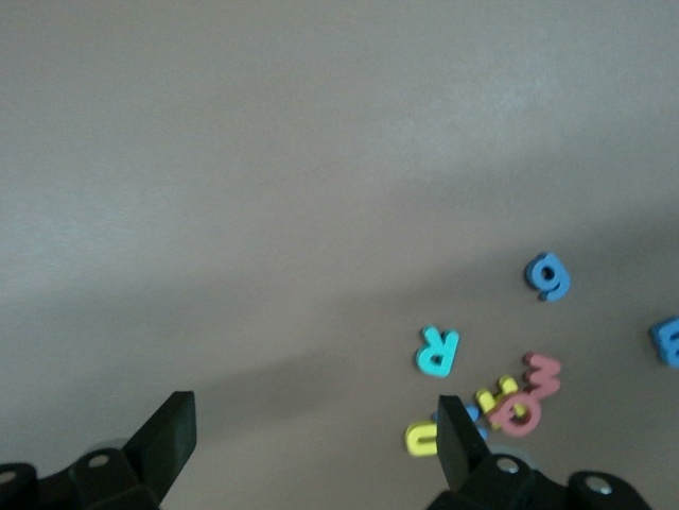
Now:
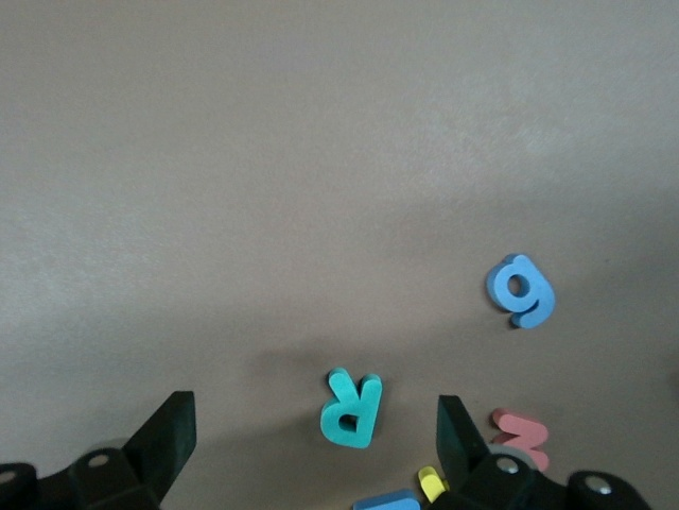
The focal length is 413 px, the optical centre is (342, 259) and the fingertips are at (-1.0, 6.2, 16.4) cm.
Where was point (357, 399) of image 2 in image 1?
[442, 345]
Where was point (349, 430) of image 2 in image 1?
[436, 365]
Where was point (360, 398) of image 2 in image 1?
[444, 345]
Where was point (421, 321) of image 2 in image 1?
[483, 295]
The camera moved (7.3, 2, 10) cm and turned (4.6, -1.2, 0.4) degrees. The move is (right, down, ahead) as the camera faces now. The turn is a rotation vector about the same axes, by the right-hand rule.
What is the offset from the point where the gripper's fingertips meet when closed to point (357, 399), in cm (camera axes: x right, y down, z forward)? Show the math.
Same point in image 1: (442, 345)
Lens distortion: small
Corrected for the turn = (442, 345) rotated by (-4.6, 1.2, -0.4) degrees = (454, 380)
Disparity in x = 454 − 357 = 97 px
Pixels from centre = 454 − 342 = 112 px
Depth = (focal length × move right − pixels from centre × move ahead) ÷ disparity = (413 × 7.3 − 112 × 10) ÷ 97 = (3014.9 − 1120) ÷ 97 = 1894.9 ÷ 97 = 19.5 cm
Right of the camera = (x − centre x) × depth ÷ focal length = (357 − 342) × 19.5 ÷ 413 = 0.7 cm
Down from the camera = (y − centre y) × depth ÷ focal length = (399 − 259) × 19.5 ÷ 413 = 6.6 cm
From the fingertips = (right, down, depth) − fingertips = (0.7, 6.6, 19.5) − (-1.0, 6.2, 16.4) = (1.7, 0.4, 3.1) cm
Between the fingers? no
